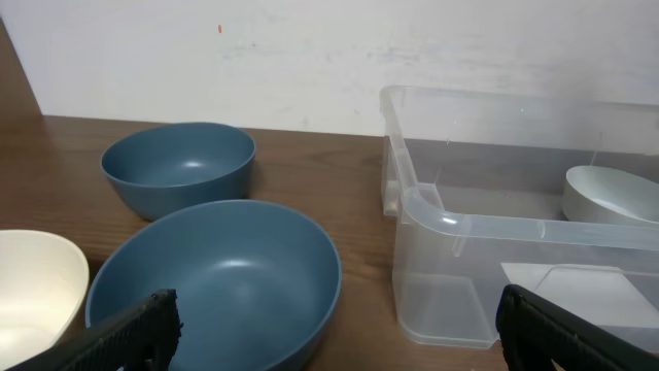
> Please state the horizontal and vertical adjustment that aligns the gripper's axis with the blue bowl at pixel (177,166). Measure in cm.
left 21.4, down 10.7
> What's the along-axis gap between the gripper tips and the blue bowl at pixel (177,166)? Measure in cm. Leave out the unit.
35.6
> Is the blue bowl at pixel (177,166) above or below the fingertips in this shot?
above
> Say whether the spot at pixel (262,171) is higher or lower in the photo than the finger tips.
higher
